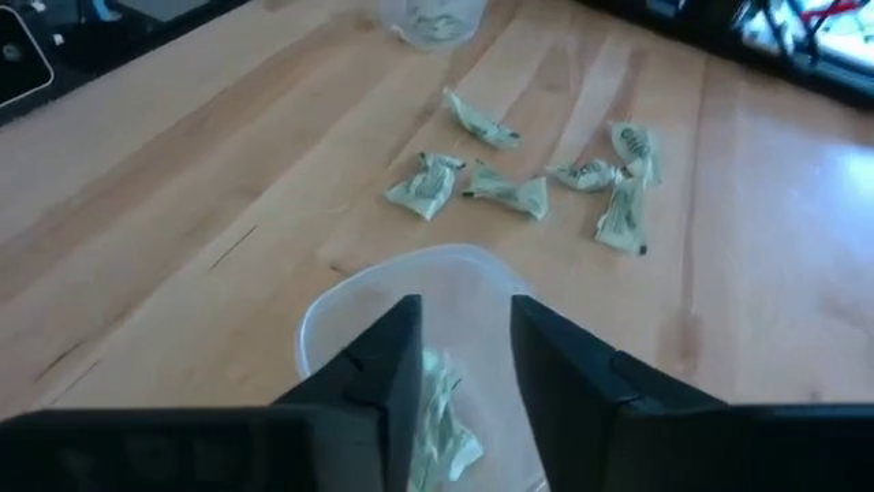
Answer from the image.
How far is it, along the gripper's heading, from the fingertips to the wrapper at pixel 440,416?
About 3.8 centimeters along the axis.
Looking at the wrist camera feed, what's the up/down separation between the wrapper at pixel 440,416 and the gripper's pointing line?
About 6.4 centimeters down.
Tell me the sideways distance I'd have to cover to line up with the wrapper at pixel 440,416.
0.8 centimeters left, approximately.
